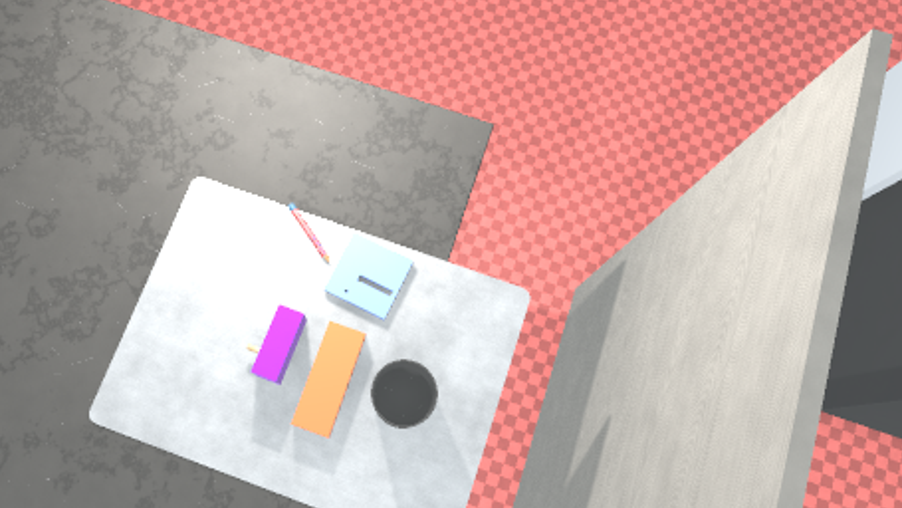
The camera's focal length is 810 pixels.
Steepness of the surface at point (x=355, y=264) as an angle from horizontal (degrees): 1
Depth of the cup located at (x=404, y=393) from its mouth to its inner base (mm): 59
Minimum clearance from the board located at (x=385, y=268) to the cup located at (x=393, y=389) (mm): 67
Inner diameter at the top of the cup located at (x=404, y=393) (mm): 83
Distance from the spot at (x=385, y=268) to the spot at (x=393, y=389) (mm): 171
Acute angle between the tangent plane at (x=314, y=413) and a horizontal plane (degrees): 0
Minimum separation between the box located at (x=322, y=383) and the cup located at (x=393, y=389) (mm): 34
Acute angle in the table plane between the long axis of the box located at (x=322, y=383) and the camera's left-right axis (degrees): 72
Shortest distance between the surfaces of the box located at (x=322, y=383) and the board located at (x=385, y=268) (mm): 32
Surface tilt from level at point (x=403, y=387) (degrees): 0
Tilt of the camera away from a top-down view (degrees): 15
